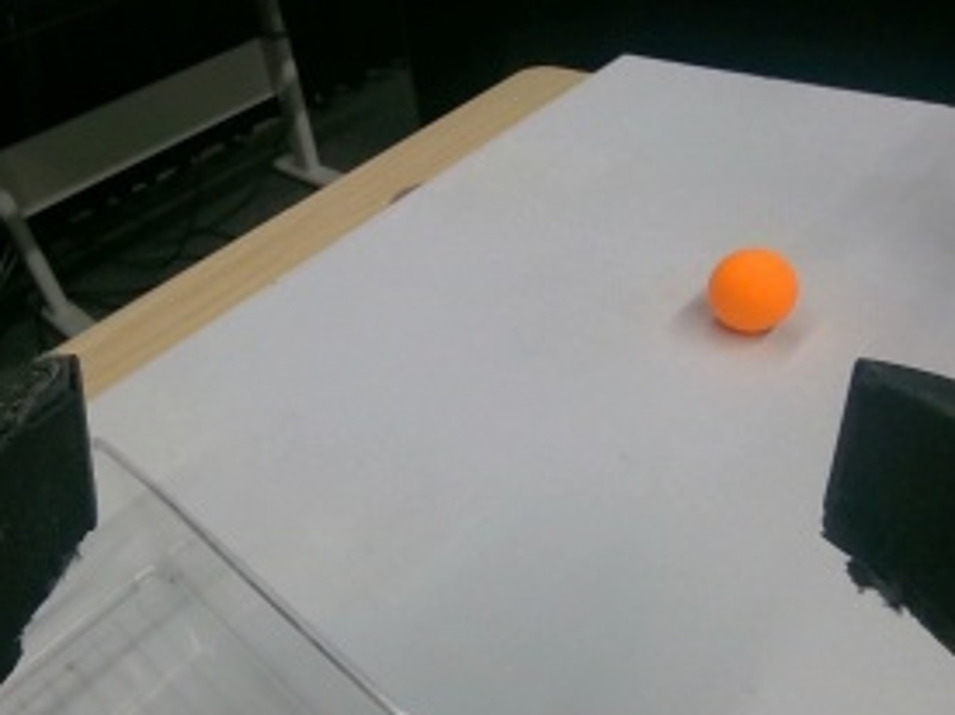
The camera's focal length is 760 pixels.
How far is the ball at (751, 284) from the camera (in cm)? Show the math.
Real span ≈ 4.2 cm
Edge pixels: (751, 248), (751, 334)
Span in the image = 334 - 248 = 86 px
Depth = focal length * real span / span in the image = 760 * 4.2 / 86 = 37.1 cm
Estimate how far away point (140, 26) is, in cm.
174.7
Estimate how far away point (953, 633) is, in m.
0.070
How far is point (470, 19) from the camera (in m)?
1.353
